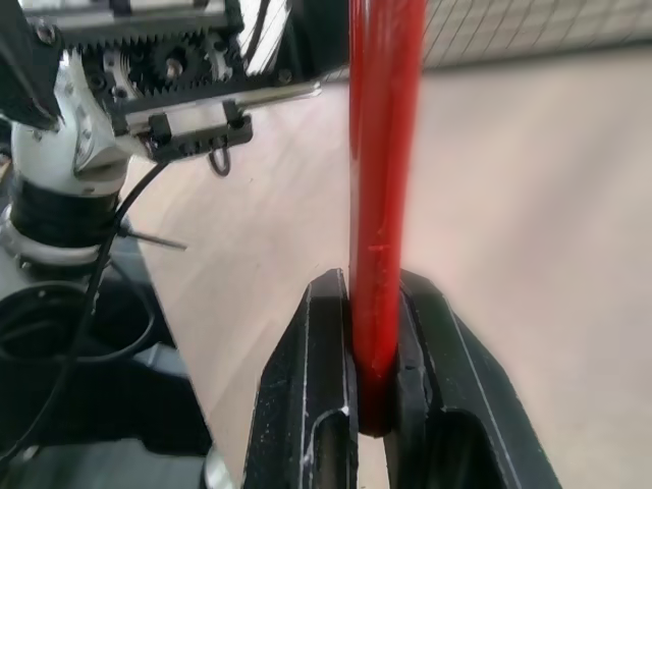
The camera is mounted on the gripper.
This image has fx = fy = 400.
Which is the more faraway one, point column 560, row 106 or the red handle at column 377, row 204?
It would be point column 560, row 106.
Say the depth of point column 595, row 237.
I'd say 140 mm.
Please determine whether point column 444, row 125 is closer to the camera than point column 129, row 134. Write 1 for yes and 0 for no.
0
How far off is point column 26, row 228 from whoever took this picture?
247 mm from the camera.
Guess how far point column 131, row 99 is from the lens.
Roughly 133 mm.
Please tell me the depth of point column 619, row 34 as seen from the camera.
It's roughly 159 mm from the lens.
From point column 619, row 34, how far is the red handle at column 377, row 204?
roughly 170 mm
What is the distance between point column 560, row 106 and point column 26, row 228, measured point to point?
approx 298 mm
